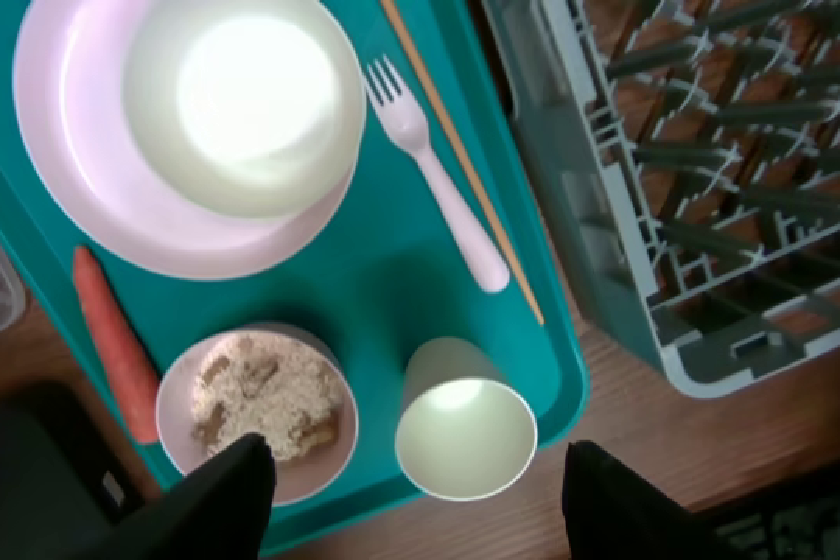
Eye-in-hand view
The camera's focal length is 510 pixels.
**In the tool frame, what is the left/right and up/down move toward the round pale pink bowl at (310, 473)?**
left: 2.8 inches and down: 7.3 inches

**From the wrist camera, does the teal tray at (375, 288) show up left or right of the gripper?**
left

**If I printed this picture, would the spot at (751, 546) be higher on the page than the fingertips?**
no

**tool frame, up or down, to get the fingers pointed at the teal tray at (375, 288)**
down

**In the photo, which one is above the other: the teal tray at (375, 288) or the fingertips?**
the teal tray at (375, 288)

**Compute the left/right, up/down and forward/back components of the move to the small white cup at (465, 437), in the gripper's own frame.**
right: 1.1 inches, down: 5.6 inches and forward: 6.2 inches

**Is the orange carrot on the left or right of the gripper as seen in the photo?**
left

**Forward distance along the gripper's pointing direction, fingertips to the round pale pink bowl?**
about 6.6 inches

